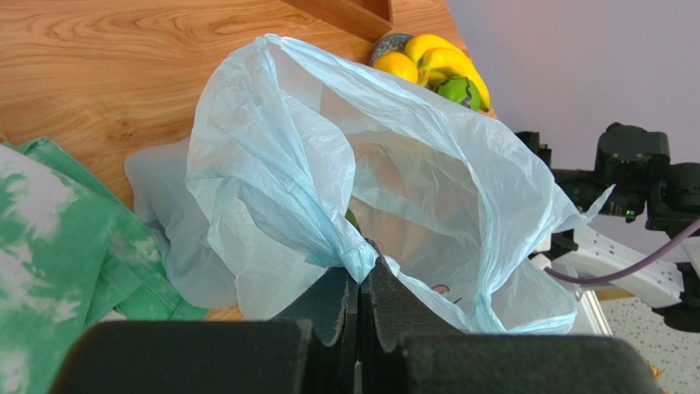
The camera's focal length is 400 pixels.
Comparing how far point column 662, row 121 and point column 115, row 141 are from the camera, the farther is point column 662, row 121.
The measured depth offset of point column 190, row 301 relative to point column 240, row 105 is 213 mm.
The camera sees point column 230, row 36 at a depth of 469 mm.
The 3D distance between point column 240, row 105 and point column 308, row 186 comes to 41 mm.
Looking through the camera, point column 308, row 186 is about 121 mm away.
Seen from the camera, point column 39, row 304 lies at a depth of 277 mm.
